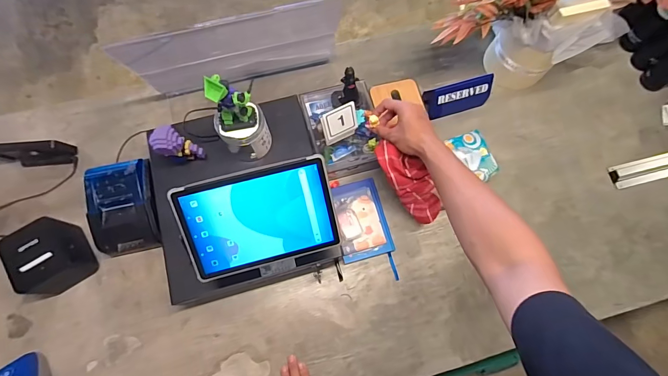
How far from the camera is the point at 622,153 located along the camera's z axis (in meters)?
0.854

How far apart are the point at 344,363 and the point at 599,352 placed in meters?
0.514

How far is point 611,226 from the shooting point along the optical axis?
824 millimetres

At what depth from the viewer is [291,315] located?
2.452ft

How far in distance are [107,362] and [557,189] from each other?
41.07 inches

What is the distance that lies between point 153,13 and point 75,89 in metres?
0.560

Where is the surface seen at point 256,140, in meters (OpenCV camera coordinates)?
(-0.147, -0.090, 0.672)

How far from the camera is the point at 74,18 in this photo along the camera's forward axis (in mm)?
1861

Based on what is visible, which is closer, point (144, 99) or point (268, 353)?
point (268, 353)

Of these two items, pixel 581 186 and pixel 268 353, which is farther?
pixel 581 186

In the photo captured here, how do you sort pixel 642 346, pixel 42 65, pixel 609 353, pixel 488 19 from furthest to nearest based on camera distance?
pixel 42 65 → pixel 642 346 → pixel 488 19 → pixel 609 353

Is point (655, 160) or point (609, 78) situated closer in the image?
point (655, 160)

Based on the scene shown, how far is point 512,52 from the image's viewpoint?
2.724 ft

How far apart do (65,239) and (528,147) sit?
40.61 inches

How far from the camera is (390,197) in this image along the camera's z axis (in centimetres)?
82.3

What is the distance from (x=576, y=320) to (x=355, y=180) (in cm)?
58.3

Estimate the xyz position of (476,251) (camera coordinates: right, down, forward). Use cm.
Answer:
(18.8, 8.4, 47.1)

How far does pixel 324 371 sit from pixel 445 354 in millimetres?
252

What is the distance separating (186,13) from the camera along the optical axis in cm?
181.7

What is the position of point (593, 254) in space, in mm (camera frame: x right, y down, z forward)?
(575, 148, 791)

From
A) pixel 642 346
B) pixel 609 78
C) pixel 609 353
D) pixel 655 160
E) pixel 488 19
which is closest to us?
pixel 609 353

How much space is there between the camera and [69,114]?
0.854m

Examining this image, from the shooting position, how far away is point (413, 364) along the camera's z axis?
0.722 metres
